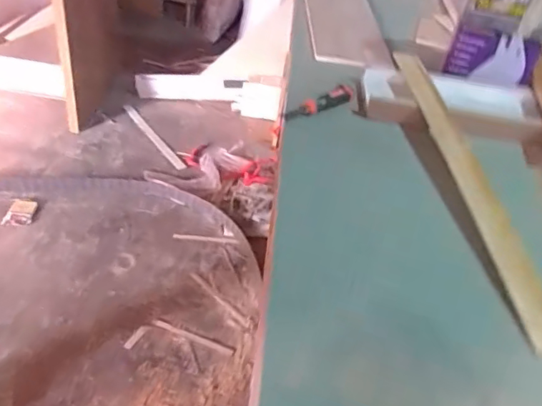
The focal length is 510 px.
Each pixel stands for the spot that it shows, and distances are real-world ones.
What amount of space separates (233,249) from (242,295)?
0.196m

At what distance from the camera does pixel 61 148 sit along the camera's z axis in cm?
220.8

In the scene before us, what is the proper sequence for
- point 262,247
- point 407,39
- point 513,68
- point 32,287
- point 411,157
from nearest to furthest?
point 411,157
point 513,68
point 407,39
point 32,287
point 262,247

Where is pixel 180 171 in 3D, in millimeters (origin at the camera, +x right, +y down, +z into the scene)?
(-362, -127, 2059)

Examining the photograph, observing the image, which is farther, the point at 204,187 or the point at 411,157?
the point at 204,187

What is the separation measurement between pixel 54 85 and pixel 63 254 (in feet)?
2.823

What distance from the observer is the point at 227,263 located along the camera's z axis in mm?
1721

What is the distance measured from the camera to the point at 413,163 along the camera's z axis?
0.801 meters

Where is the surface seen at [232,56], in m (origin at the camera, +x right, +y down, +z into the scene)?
(-0.184, -0.691, 2.432)

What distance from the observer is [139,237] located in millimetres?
1761

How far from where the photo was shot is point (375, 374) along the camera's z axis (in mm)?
523

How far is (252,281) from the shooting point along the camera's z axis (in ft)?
5.534

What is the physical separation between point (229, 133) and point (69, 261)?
1.043m

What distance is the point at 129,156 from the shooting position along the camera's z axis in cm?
211.5

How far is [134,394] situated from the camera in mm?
1338

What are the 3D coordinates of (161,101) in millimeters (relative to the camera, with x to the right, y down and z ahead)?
(-530, -495, 2502)

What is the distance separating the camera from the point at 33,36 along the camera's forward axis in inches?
82.02

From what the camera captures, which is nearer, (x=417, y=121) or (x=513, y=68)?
(x=417, y=121)

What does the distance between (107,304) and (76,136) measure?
940mm

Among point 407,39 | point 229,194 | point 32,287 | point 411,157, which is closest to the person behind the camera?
point 411,157

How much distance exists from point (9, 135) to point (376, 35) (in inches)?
69.52

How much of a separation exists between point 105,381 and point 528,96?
1214 millimetres

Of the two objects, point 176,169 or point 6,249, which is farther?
point 176,169
